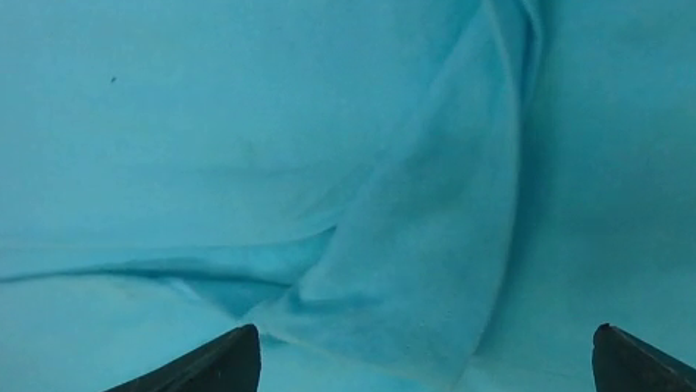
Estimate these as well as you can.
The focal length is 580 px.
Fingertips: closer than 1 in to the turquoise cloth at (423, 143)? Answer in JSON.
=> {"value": false}
